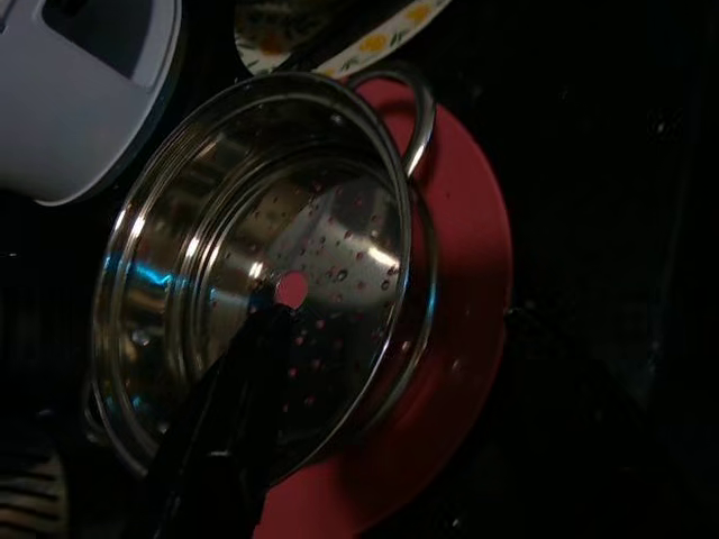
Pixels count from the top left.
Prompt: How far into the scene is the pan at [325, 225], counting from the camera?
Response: The depth is 20.9 centimeters.

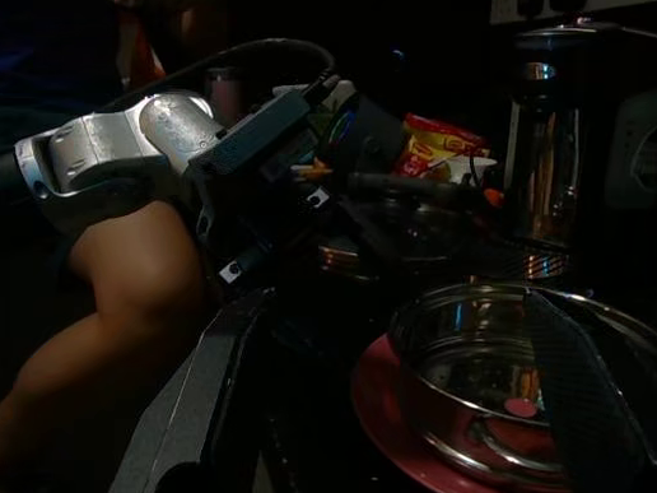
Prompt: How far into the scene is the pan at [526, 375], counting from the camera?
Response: The depth is 31.8 centimeters.

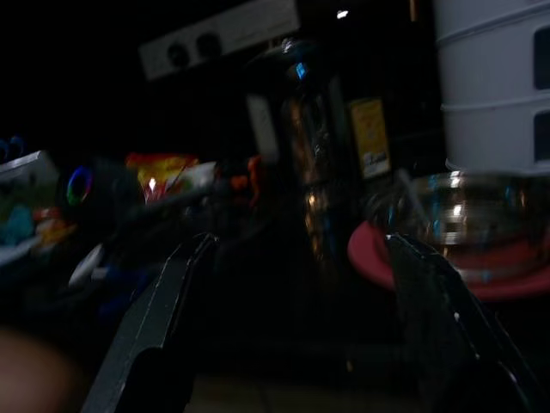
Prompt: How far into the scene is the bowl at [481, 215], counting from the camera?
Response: The depth is 33.0 centimeters.

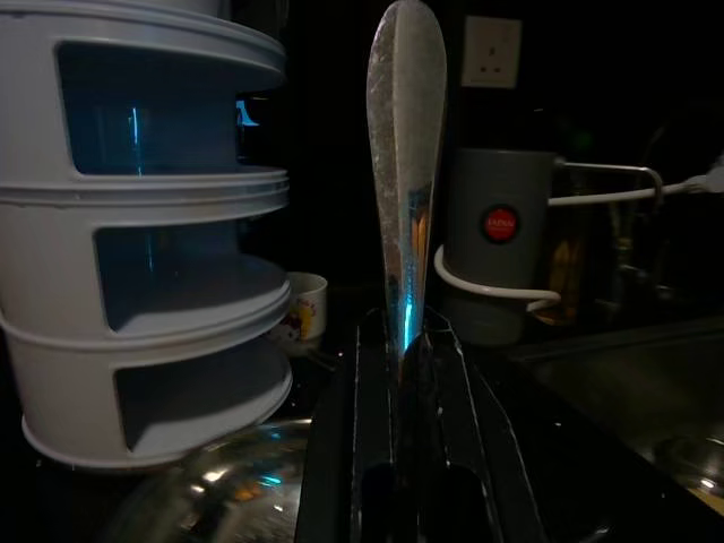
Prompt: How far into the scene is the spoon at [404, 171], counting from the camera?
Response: The depth is 9.3 centimeters.

